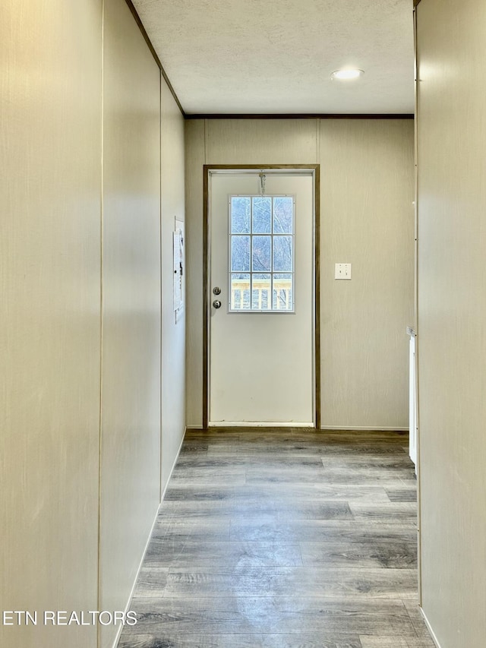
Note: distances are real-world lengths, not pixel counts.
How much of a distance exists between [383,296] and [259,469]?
163 centimetres

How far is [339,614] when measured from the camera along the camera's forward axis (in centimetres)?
187

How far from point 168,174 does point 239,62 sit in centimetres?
70

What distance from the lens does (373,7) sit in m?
2.13

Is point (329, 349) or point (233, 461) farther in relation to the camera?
point (329, 349)

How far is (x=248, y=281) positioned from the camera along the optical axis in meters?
4.02

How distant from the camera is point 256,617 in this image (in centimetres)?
185

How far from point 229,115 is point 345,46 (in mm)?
1413

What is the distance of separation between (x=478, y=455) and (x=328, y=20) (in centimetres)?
189

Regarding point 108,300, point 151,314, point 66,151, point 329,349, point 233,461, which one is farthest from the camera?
point 329,349

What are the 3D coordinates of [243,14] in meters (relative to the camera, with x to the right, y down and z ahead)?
(0.00, -1.31, 2.20)

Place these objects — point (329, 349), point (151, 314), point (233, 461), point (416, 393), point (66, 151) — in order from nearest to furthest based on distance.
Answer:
point (66, 151) → point (416, 393) → point (151, 314) → point (233, 461) → point (329, 349)

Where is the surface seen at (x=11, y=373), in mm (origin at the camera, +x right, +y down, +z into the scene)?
(-422, 90, 949)

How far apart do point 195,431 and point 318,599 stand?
2121 millimetres

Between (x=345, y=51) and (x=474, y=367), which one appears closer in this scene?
(x=474, y=367)

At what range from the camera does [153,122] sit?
2.47 m

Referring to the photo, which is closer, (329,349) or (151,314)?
(151,314)

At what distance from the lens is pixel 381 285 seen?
3.93 m

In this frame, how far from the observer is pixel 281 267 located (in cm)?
400

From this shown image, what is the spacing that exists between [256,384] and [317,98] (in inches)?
82.3

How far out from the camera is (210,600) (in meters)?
1.94

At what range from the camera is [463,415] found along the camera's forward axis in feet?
4.83

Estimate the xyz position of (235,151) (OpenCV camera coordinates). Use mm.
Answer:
(-59, -1285, 3879)
